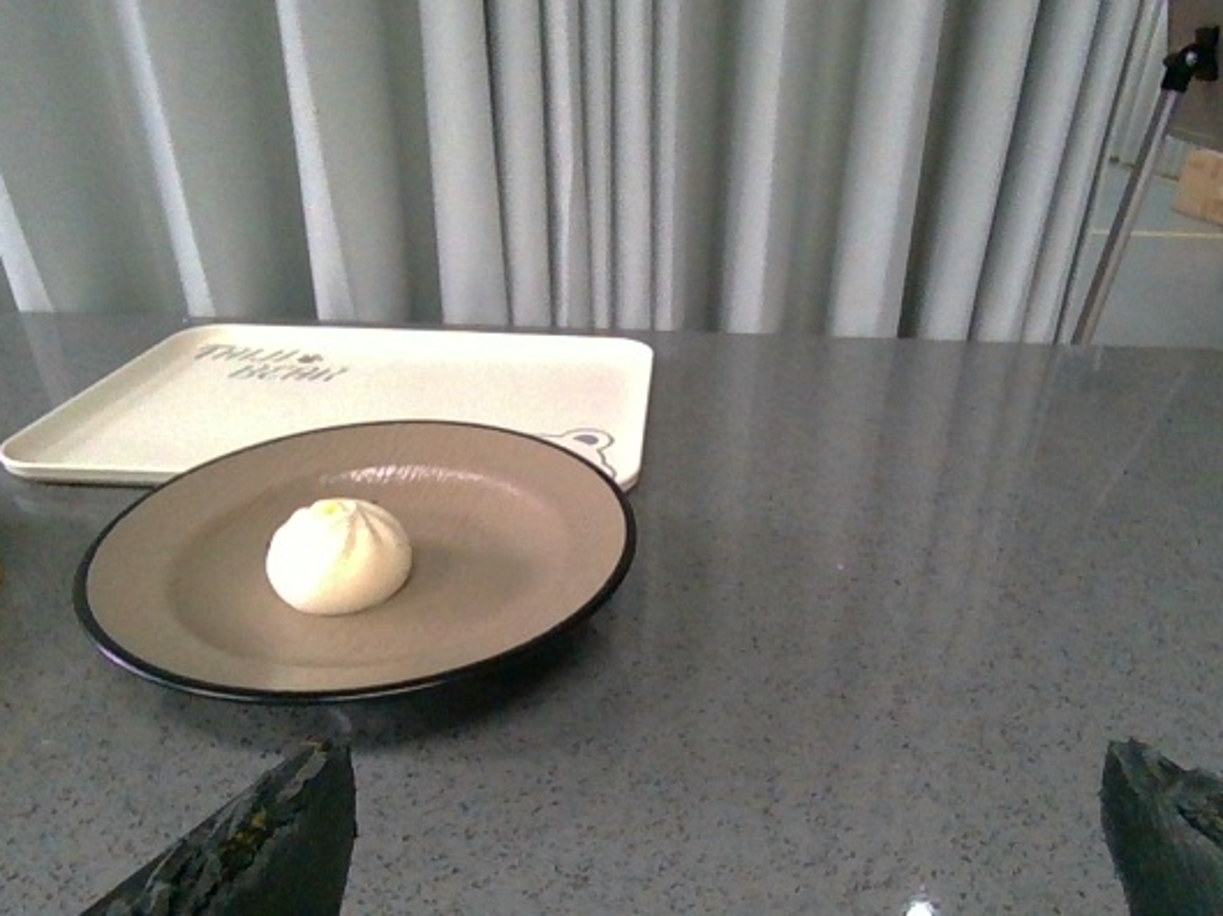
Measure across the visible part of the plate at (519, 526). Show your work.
Real size ≈ 21.9 cm
Opposite edges: (75, 589), (634, 534)
Size in pixels = sqrt((634 - 75)^2 + (589 - 534)^2) = 562 px
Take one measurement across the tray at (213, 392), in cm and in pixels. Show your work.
Real size ≈ 38.4 cm
Opposite edges: (63, 404), (646, 406)
Size in pixels = sqrt((646 - 63)^2 + (406 - 404)^2) = 583 px
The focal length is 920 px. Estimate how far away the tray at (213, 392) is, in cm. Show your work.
Distance = focal length * real size / size in pixels = 920 * 38.4 / 583 = 60.6 cm
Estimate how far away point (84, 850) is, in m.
0.302
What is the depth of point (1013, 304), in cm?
79.1
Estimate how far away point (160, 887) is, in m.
0.073
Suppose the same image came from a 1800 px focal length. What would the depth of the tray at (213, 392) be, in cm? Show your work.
Distance = focal length * real size / size in pixels = 1800 * 38.4 / 583 = 118.6 cm
